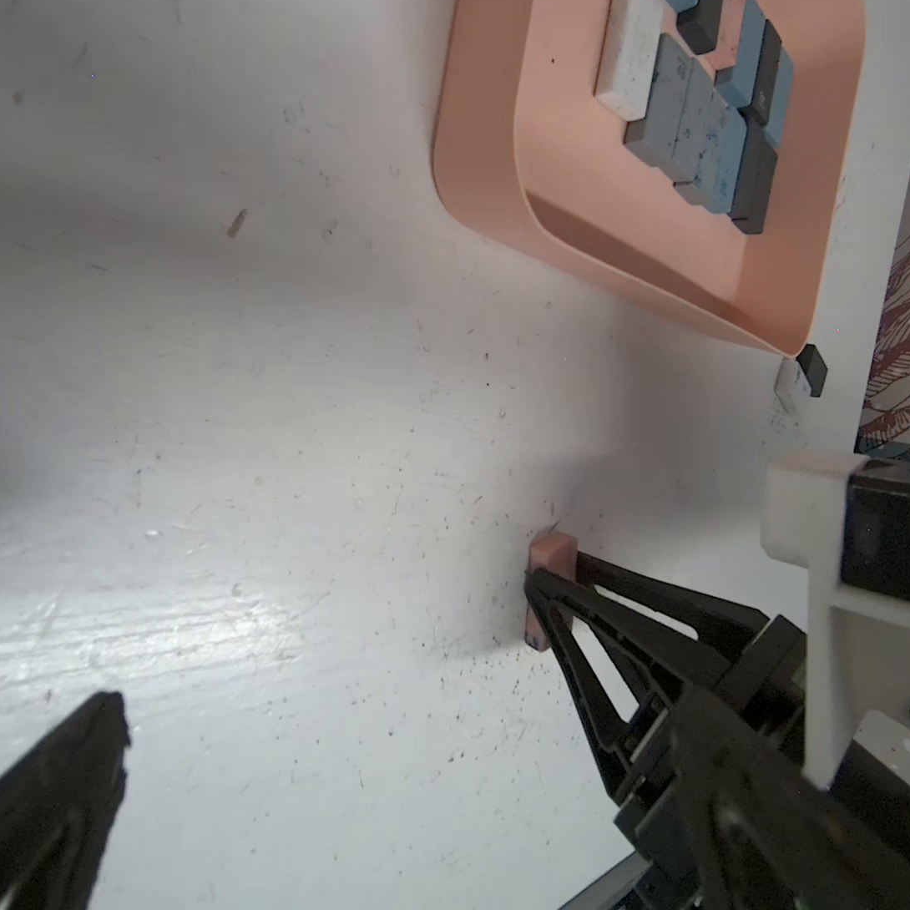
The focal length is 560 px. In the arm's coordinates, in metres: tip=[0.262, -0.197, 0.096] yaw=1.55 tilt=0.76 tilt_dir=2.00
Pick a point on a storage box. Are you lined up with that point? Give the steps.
Storage box: at (472, 169)
Spot straight below the gripper: (204, 553)
Gap right in the image ~ 0.079 m
Gap up in the image ~ 0.102 m
Image right, in the arm's axes = (cos(yaw), sin(yaw)) = (cos(1.55), sin(1.55)) = (0.021, 1.000)
Image up, in the arm's axes = (-sin(yaw), cos(yaw)) = (-1.000, 0.021)
Move = gap right * image right + gap up * image up = 0.079 * (0.021, 1.000) + 0.102 * (-1.000, 0.021) = (-0.100, 0.081) m
Goal = tip + move = (0.262, -0.197) + (-0.100, 0.081) = (0.162, -0.116) m
Distance to move = sqrt((-0.100)**2 + 0.081**2) = 0.129 m
Lined up (within 0.02 m)? 0.129 >= 0.02, so no
